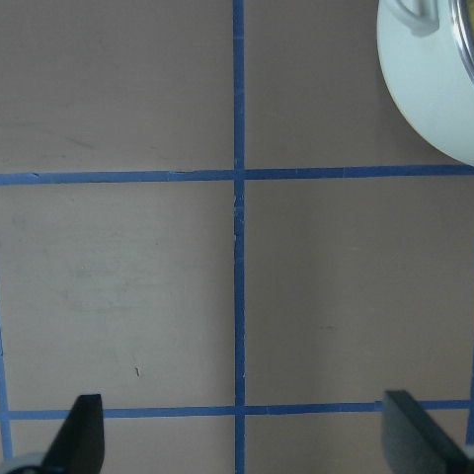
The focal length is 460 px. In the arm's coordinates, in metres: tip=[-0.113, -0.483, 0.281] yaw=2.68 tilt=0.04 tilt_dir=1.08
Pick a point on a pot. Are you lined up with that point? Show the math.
Pot: pixel (447, 89)
Spot straight below the gripper: (216, 255)
Offset right in the image ≈ 0.153 m
Offset up in the image ≈ 0.134 m
Image right, in the arm's axes = (cos(yaw), sin(yaw)) = (cos(2.68), sin(2.68)) = (-0.895, 0.445)
Image up, in the arm's axes = (-sin(yaw), cos(yaw)) = (-0.445, -0.895)
Move = offset right × image right + offset up × image up = 0.153 × (-0.895, 0.445) + 0.134 × (-0.445, -0.895) = (-0.197, -0.052) m
Target = tip + move = (-0.113, -0.483) + (-0.197, -0.052) = (-0.310, -0.535) m
Length of the move = √((-0.197)² + (-0.052)²) = 0.204 m
Lined up (within 0.02 m)? 0.204 ≥ 0.02, so no
